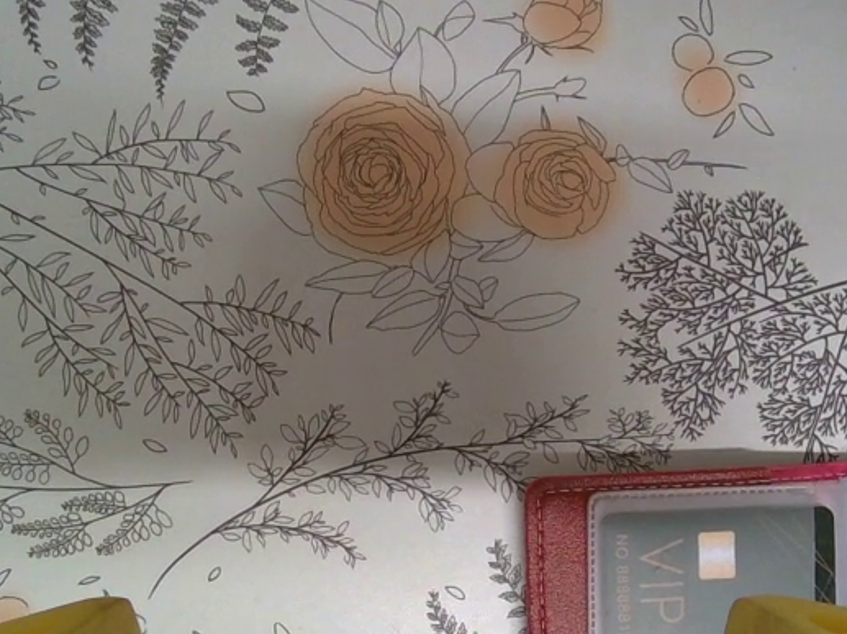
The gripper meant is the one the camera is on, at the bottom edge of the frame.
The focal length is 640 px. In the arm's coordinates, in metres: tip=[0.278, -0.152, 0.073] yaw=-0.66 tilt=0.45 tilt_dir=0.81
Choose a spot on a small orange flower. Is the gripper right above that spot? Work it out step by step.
Small orange flower: pixel (557, 20)
Going straight down, the gripper lands at: (442, 531)
Gap right in the picture ≈ 0.029 m
Gap up in the picture ≈ 0.121 m
Picture right, in the arm's axes = (cos(yaw), sin(yaw)) = (cos(-0.66), sin(-0.66)) = (0.790, -0.613)
Picture up, in the arm's axes = (-sin(yaw), cos(yaw)) = (0.613, 0.790)
Move = gap right × picture right + gap up × picture up = 0.029 × (0.790, -0.613) + 0.121 × (0.613, 0.790) = (0.097, 0.078) m
New position = tip + move = (0.278, -0.152) + (0.097, 0.078) = (0.375, -0.074) m
Distance to move = √(0.097² + 0.078²) = 0.124 m
Lined up (within 0.02 m)? 0.124 ≥ 0.02, so no
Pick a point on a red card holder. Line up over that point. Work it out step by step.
Red card holder: pixel (561, 498)
Going straight down, the gripper lands at: (442, 531)
Gap right in the picture ≈ 0.027 m
Gap up in the picture ≈ 0.008 m
Picture right, in the arm's axes = (cos(yaw), sin(yaw)) = (cos(-0.66), sin(-0.66)) = (0.790, -0.613)
Picture up, in the arm's axes = (-sin(yaw), cos(yaw)) = (0.613, 0.790)
Move = gap right × picture right + gap up × picture up = 0.027 × (0.790, -0.613) + 0.008 × (0.613, 0.790) = (0.026, -0.010) m
New position = tip + move = (0.278, -0.152) + (0.026, -0.010) = (0.304, -0.162) m
Distance to move = √(0.026² + (-0.010)²) = 0.028 m
Already lined up (within 0.02 m)? 0.028 ≥ 0.02, so no
